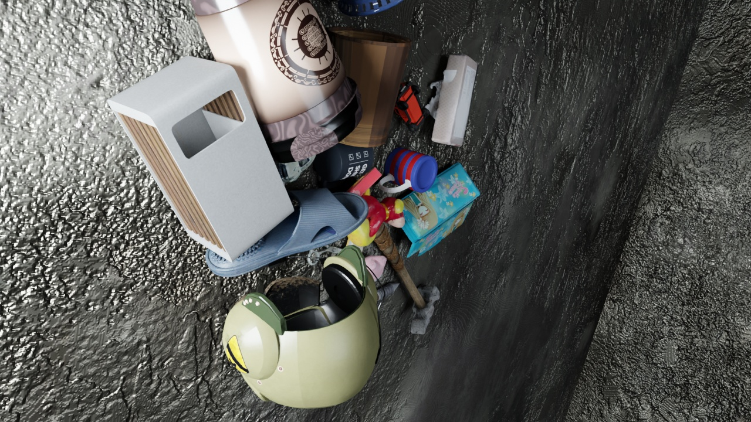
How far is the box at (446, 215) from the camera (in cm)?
118.2
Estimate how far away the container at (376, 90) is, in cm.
87.2
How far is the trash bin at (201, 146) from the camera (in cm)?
70.4
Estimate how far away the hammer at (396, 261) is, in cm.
118.1
